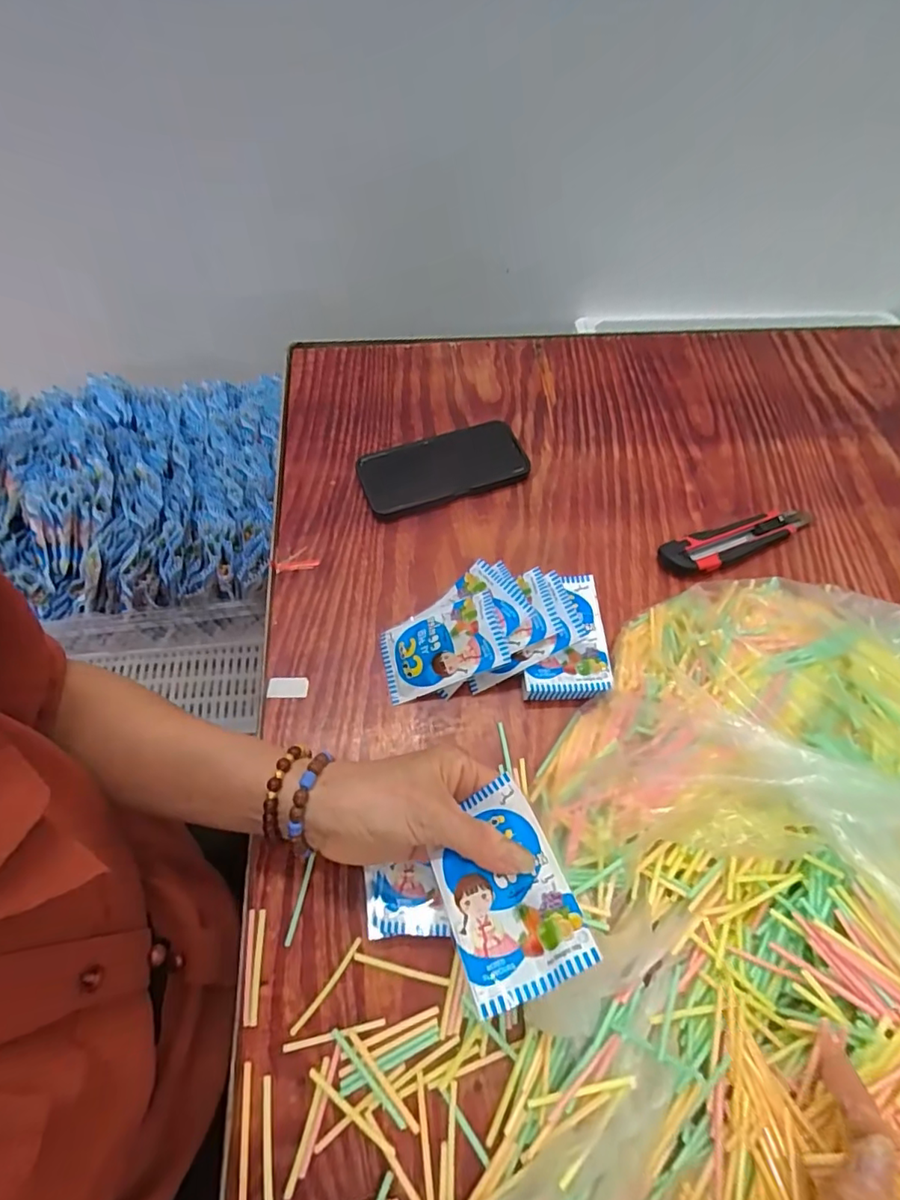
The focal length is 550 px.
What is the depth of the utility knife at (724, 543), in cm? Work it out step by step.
Edge pixels: (661, 567), (809, 516)
Physical span across the line of sight: about 14.9 cm
Span in the image = sqrt((809 - 661)^2 + (567 - 516)^2) = 157 px
Depth = focal length * physical span / span in the image = 550 * 14.9 / 157 = 52.2 cm
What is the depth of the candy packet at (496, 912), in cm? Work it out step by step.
Edge pixels: (461, 802), (550, 991)
Physical span across the line of sight: about 11.1 cm
Span in the image = sqrt((550 - 461)^2 + (991 - 802)^2) = 209 px
Depth = focal length * physical span / span in the image = 550 * 11.1 / 209 = 29.2 cm
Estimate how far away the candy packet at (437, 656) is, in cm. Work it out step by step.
Edge pixels: (383, 667), (500, 627)
Physical span across the line of sight: about 10.0 cm
Span in the image = sqrt((500 - 383)^2 + (667 - 627)^2) = 124 px
Depth = focal length * physical span / span in the image = 550 * 10.0 / 124 = 44.4 cm
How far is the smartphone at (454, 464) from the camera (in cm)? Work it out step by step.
Edge pixels: (362, 492), (522, 447)
Physical span across the line of sight: about 16.8 cm
Span in the image = sqrt((522 - 362)^2 + (492 - 447)^2) = 166 px
Depth = focal length * physical span / span in the image = 550 * 16.8 / 166 = 55.7 cm
